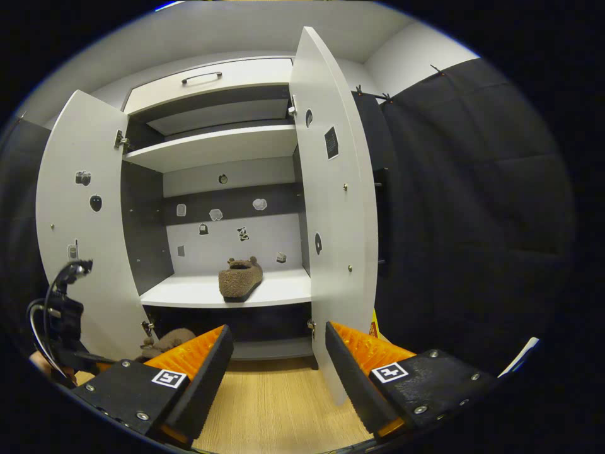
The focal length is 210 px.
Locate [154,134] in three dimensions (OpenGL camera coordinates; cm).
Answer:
(-51.0, 38.8, -50.4)

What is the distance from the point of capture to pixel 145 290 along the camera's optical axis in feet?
1.370

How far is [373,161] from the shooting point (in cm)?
88.8

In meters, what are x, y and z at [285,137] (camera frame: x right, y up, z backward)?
(-0.038, 0.278, -0.504)

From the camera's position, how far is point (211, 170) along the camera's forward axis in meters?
0.653

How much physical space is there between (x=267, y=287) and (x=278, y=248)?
229mm

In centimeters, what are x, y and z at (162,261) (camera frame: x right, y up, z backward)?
(-47.5, -13.7, -56.1)

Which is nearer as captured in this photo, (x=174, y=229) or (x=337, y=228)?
(x=337, y=228)

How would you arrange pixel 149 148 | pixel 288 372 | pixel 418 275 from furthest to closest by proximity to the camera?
1. pixel 418 275
2. pixel 288 372
3. pixel 149 148

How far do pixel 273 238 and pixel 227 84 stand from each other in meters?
0.598

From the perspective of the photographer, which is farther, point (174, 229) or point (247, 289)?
point (174, 229)

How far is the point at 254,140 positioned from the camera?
19.29 inches

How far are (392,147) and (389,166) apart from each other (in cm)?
13.8

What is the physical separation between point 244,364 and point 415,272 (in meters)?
0.894

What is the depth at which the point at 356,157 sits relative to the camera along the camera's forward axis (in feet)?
0.594

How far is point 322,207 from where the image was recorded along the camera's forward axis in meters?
0.306

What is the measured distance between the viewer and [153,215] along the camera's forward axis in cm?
53.7

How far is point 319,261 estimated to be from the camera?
0.350 metres

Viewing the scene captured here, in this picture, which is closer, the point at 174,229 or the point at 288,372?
the point at 288,372

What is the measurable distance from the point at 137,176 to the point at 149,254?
0.281 m

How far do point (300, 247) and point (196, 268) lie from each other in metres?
0.404

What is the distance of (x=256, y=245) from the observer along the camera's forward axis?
709mm

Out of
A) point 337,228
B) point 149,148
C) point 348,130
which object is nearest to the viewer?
point 348,130
